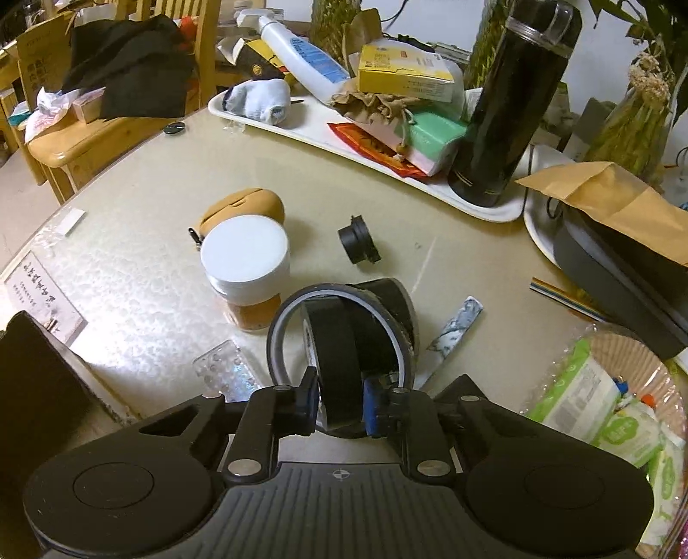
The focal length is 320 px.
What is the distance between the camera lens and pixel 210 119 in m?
0.373

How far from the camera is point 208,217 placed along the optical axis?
0.224m

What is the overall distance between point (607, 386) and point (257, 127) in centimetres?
46.0

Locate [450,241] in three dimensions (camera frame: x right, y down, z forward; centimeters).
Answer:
(10.3, -5.2, 28.5)

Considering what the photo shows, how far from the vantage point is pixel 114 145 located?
454 mm

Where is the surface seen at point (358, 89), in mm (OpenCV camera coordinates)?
(19, -215, 281)

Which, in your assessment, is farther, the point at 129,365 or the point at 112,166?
the point at 112,166

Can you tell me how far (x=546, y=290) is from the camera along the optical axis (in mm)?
261

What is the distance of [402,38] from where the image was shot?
553 mm

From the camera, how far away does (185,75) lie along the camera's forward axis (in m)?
0.490

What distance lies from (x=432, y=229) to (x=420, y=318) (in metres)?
0.099

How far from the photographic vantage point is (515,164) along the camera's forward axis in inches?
10.61

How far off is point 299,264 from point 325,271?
22 millimetres

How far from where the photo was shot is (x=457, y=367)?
0.220 metres

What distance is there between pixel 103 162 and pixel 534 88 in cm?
68.2

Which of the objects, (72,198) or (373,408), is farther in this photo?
(72,198)

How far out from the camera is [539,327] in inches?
9.60

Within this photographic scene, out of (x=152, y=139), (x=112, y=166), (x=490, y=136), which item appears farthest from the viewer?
(x=152, y=139)

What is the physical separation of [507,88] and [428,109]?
0.323ft

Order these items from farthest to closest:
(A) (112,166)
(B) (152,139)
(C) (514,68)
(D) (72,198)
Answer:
(B) (152,139) → (A) (112,166) → (D) (72,198) → (C) (514,68)

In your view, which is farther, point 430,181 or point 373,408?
point 430,181

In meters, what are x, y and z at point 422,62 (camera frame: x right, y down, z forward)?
(0.091, -0.261, 0.280)

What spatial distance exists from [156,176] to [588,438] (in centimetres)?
46.4
